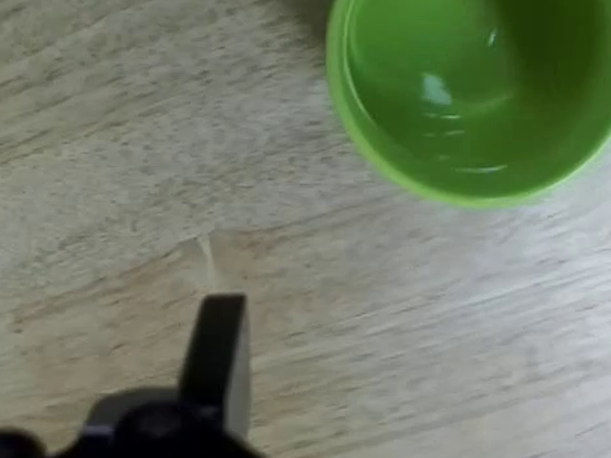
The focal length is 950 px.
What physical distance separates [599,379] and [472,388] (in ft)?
0.172

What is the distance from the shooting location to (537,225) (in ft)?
1.210

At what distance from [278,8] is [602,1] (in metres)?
0.122

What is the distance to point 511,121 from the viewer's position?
0.325 meters

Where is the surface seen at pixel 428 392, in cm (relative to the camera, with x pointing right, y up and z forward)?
(5.1, -6.8, 39.5)

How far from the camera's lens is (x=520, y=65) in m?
0.335

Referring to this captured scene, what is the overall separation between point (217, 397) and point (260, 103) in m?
0.240

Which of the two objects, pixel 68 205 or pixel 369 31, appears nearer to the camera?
pixel 369 31

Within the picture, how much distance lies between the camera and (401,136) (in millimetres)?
319

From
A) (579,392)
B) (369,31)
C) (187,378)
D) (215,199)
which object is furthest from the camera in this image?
(579,392)

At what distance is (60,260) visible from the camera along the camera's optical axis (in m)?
0.379

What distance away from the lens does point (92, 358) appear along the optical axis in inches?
15.50

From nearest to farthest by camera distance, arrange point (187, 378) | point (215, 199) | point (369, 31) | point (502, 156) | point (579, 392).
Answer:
point (187, 378) < point (502, 156) < point (369, 31) < point (215, 199) < point (579, 392)

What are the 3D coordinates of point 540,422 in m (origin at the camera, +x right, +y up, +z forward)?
(0.099, -0.081, 0.398)

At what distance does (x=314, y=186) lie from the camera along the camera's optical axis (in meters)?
0.366

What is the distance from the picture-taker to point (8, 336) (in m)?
0.391

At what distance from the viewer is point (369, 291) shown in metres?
0.380

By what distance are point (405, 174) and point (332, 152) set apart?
0.098m

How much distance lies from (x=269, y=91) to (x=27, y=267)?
12.0 cm

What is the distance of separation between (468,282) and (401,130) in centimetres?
8.2

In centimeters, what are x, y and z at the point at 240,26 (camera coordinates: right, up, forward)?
(-2.4, 7.4, 34.6)

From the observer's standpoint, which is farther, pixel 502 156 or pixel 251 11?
pixel 251 11

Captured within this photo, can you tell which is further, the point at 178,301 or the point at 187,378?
the point at 178,301
